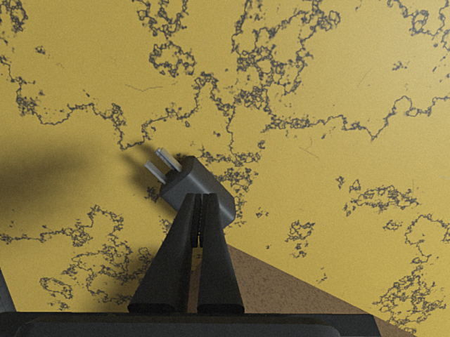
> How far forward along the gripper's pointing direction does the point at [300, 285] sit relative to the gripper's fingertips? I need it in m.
0.038 m
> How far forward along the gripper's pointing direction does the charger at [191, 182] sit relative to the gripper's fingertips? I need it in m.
0.040 m
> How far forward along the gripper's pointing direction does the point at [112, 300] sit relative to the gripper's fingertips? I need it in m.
0.033 m
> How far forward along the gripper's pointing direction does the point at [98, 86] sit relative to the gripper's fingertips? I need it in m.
0.079 m
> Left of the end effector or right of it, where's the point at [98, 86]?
left
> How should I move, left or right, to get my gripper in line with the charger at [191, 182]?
left
